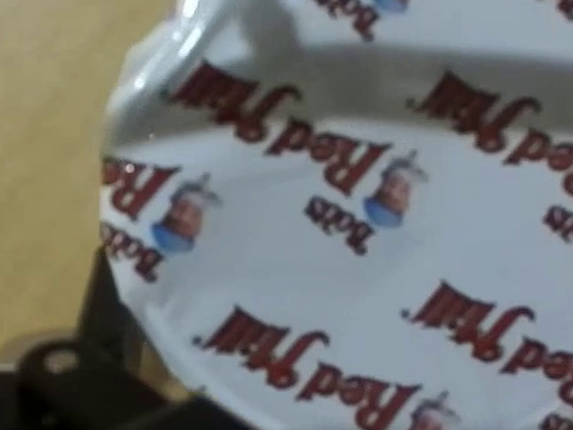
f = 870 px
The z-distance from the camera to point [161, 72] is 12 centimetres.
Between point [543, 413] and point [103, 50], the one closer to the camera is point [543, 413].
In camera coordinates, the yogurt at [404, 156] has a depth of 13 centimetres.
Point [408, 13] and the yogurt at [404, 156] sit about 2 centimetres from each other.
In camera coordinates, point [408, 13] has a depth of 12 centimetres.
